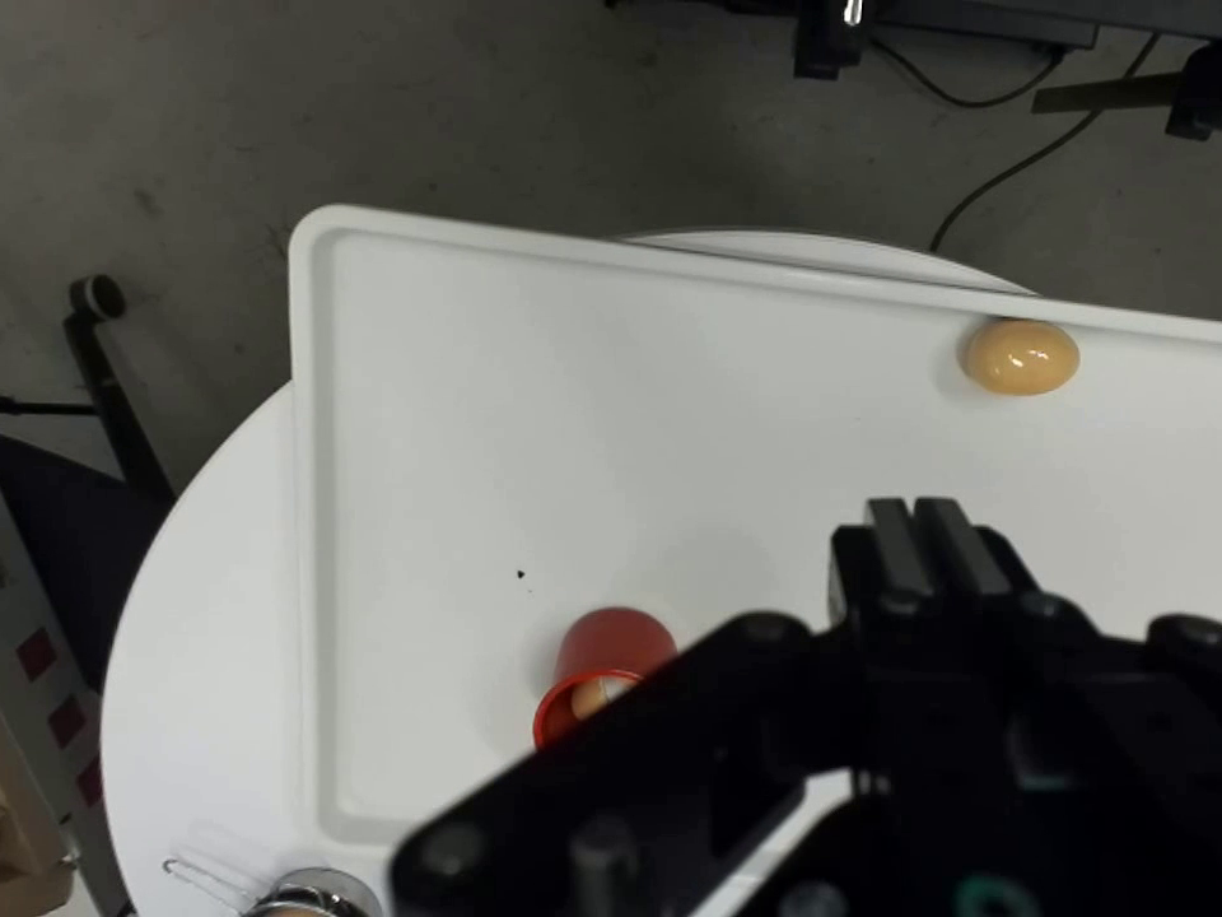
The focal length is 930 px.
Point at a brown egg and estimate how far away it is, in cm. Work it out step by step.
Pixel: (1024, 352)
Edges: (965, 357), (1078, 357)
Span in pixels = 1078 − 965 = 113 px
Real span ≈ 6.4 cm
Distance from the camera = focal length × real span ÷ span in pixels = 930 × 6.4 ÷ 113 = 52.7 cm
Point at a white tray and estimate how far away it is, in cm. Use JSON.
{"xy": [611, 415], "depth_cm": 59.5}
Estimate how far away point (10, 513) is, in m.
0.914
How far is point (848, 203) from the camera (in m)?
1.352
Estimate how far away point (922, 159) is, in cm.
133.0
